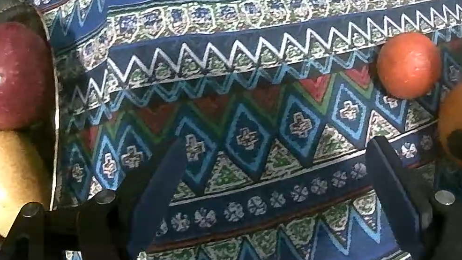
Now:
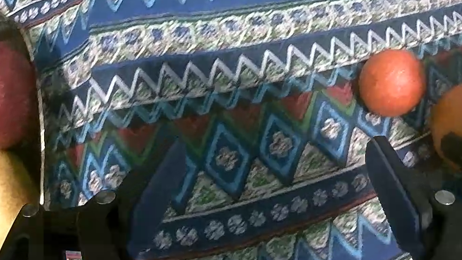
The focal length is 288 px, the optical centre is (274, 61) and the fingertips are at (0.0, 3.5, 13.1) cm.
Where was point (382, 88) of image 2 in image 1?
[399, 71]
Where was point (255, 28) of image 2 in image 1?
[274, 11]
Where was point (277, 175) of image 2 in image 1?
[297, 156]
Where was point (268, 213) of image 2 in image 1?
[288, 194]
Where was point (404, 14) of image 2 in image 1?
[417, 1]
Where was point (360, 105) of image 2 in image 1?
[377, 88]
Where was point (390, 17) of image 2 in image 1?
[404, 3]
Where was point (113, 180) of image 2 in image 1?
[129, 161]
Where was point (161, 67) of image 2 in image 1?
[181, 47]
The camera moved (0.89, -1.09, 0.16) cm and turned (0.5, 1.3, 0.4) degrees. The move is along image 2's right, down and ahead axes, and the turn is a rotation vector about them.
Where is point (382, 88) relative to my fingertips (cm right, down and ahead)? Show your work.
In image 1: (399, 71)
Lens distortion: too large to triangulate
Estimated depth: about 17.2 cm
Right of the camera: about 6.8 cm
Down from the camera: about 1.7 cm
From the fingertips = (right, down, depth) - fingertips = (6.8, 1.7, 17.2) - (0.0, 3.5, 13.1) = (6.8, -1.8, 4.1) cm
If I closed now, would that point be between the fingertips? no
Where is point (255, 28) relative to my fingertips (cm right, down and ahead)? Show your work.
In image 1: (274, 11)
Lens distortion: small
Corrected for the turn = (274, 11) rotated by (-0.5, -1.3, -0.4) degrees = (267, 14)
Disparity in y = 14 - 28 = -14 px
Pixels from centre = 14 - 61 = -47 px
Depth = (focal length * move down - pixels from centre * move ahead) / disparity = (288 * (-1.09) - (-47) * 0.16) / (-14) = (-313.92 - (-7.52)) / (-14) = -306.4 / (-14) = 21.9 cm
Right of the camera = (x - centre x) * depth / focal length = (255 - 274) * 21.9 / 288 = -1.4 cm
Down from the camera = (y - centre y) * depth / focal length = (28 - 61) * 21.9 / 288 = -2.5 cm
From the fingertips = (right, down, depth) - fingertips = (-1.4, -2.5, 21.9) - (0.0, 3.5, 13.1) = (-1.4, -6.0, 8.8) cm
If I closed now, would that point be between the fingertips? no
